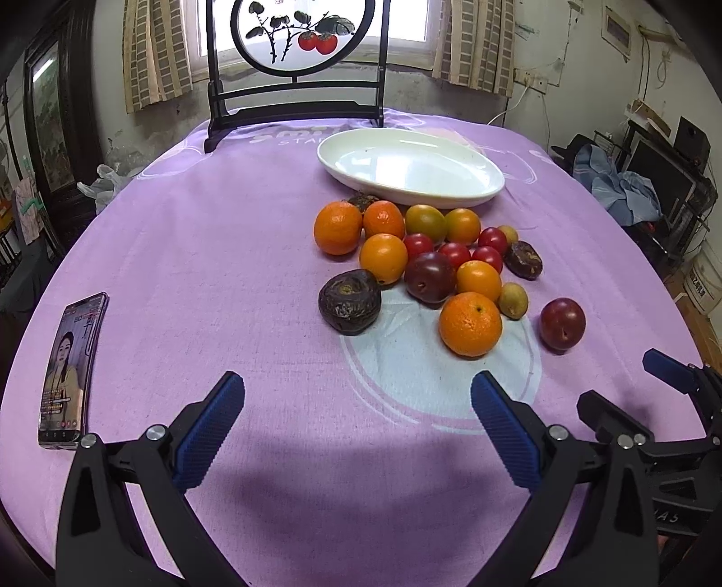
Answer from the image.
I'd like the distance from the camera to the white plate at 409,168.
Around 36.4 centimetres.
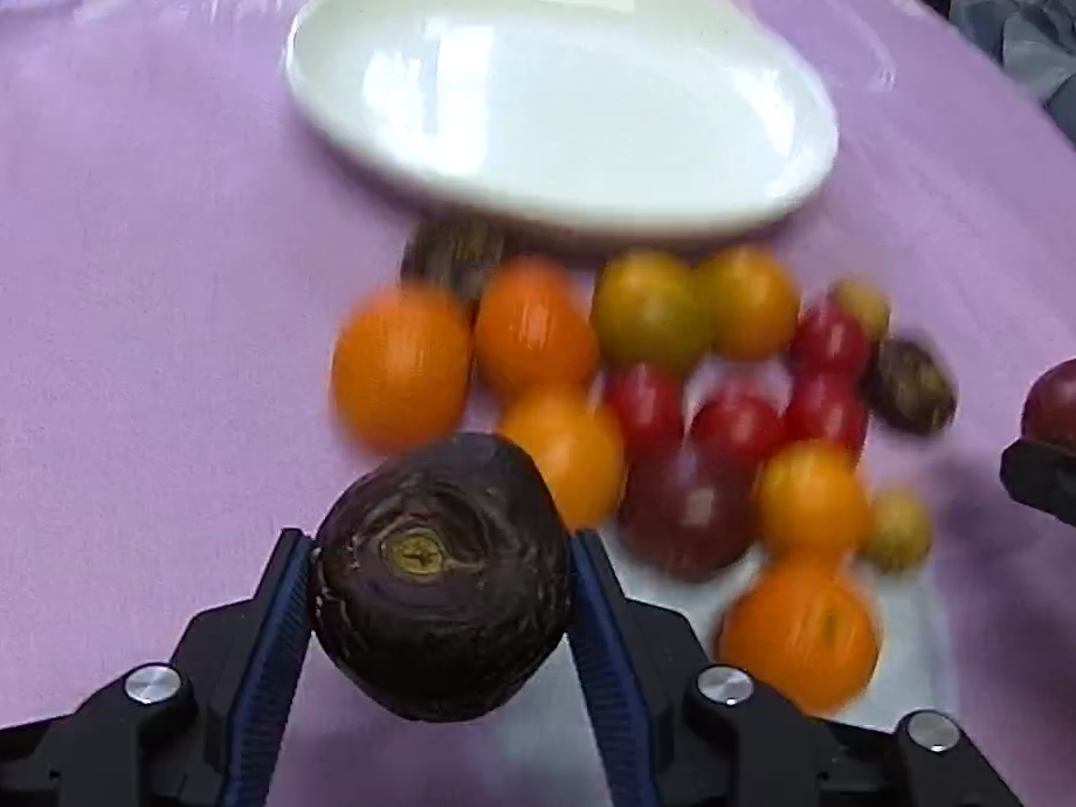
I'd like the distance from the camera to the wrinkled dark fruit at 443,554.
Around 10.5 centimetres.
